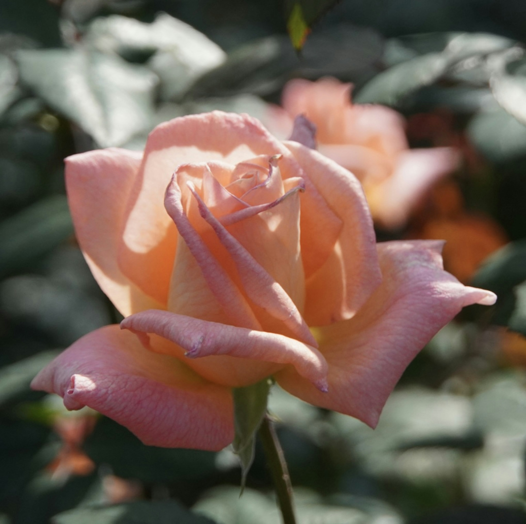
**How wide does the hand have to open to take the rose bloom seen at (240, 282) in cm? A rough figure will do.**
9 cm

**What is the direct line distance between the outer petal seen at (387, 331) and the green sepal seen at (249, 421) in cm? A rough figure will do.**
4 cm

